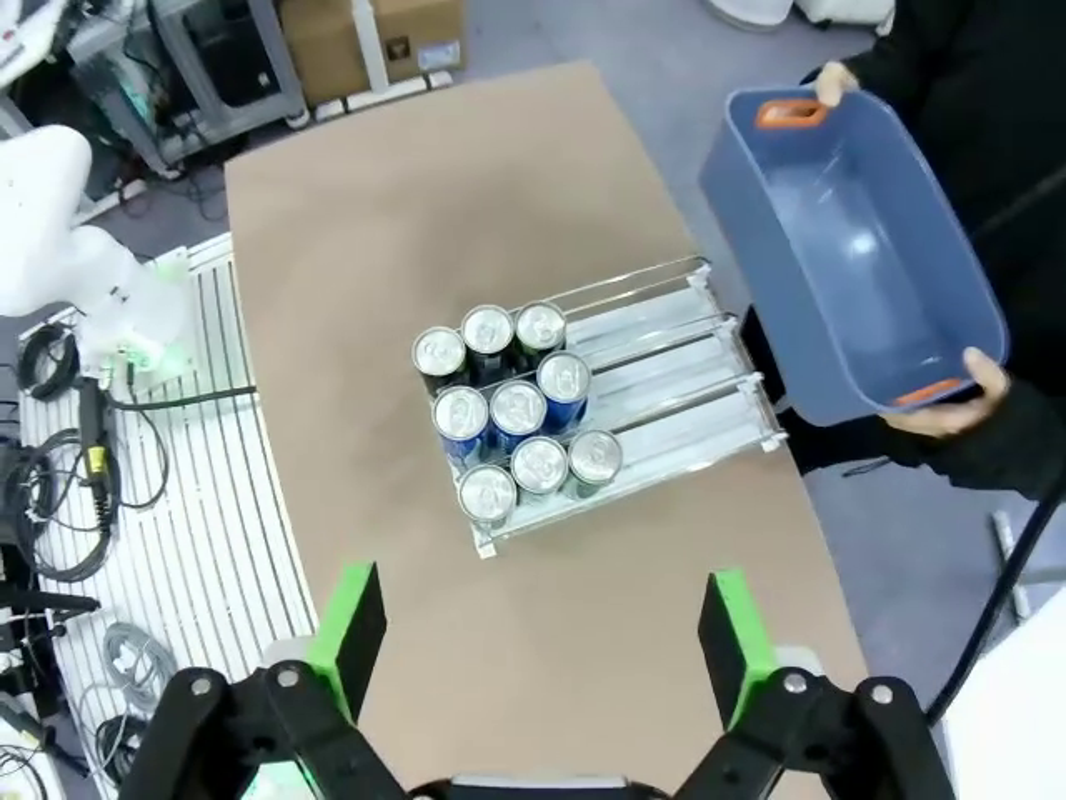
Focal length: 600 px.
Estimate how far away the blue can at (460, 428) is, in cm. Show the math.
True size ≈ 4.8 cm
Edge pixels: (435, 428), (487, 428)
Apparent size = 487 - 435 = 52 px
Depth = focal length × true size / apparent size = 600 × 4.8 / 52 = 55.4 cm
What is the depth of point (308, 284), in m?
0.730
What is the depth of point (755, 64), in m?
1.993
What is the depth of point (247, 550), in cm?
76.6
